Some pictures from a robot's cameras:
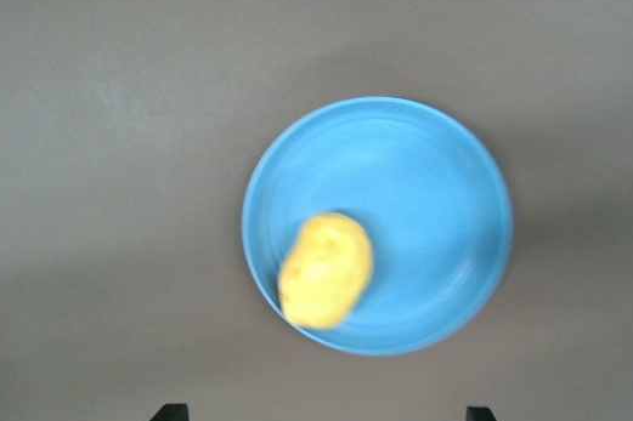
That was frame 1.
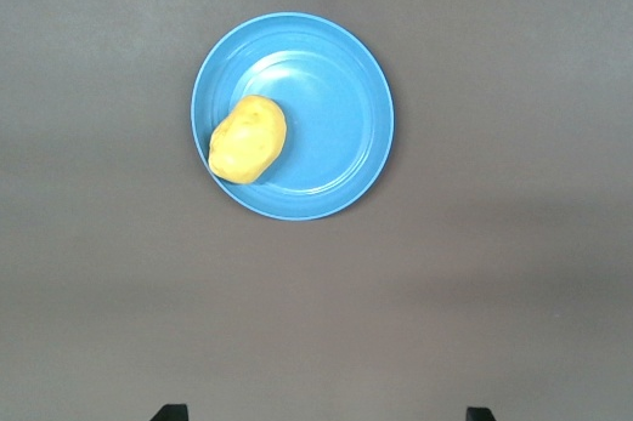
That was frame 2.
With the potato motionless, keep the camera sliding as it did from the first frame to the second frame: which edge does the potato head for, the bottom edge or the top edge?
the top edge
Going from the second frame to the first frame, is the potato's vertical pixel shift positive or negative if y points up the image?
negative
